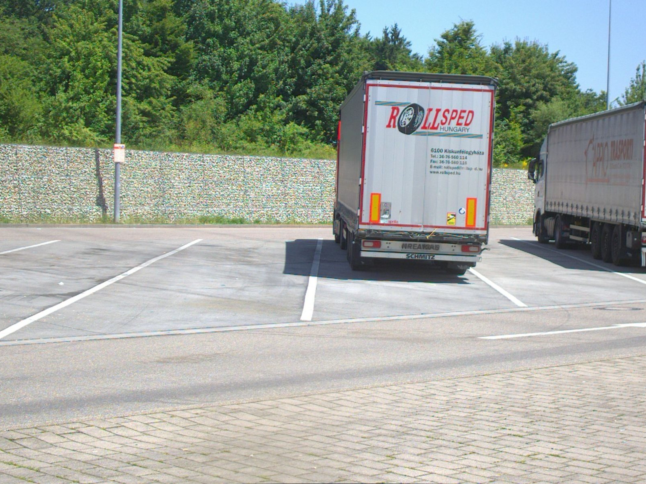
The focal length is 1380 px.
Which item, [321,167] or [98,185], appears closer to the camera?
[98,185]

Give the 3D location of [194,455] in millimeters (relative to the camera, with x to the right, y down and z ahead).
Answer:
(-720, 1187, 7737)

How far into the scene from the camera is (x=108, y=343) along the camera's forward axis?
15546 mm

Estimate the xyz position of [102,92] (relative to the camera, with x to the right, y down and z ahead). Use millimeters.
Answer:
(-8151, -5494, 51276)

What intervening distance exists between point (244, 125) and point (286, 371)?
4427cm

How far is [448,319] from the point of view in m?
19.6

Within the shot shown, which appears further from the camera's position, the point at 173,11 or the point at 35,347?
the point at 173,11

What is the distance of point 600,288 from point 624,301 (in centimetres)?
283

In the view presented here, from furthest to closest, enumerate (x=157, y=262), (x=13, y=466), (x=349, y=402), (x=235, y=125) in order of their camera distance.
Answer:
(x=235, y=125) > (x=157, y=262) > (x=349, y=402) > (x=13, y=466)

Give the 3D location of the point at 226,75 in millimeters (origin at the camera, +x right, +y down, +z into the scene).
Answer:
(-3930, -6752, 56296)

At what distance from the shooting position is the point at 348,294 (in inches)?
913

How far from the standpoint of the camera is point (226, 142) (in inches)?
2194

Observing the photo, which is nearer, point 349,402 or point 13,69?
point 349,402

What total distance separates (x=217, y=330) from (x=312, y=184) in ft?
124

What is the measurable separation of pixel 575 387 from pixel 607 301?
13.3m

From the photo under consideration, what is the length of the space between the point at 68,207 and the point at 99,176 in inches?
70.7

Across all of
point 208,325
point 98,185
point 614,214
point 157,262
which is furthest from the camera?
point 98,185

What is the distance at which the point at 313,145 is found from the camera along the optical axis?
57.6 m

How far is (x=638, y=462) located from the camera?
8.01m

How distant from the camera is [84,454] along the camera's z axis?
7749mm

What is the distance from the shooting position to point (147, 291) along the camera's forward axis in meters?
22.5

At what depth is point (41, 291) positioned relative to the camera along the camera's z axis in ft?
70.7

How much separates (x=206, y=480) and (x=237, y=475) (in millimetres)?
203
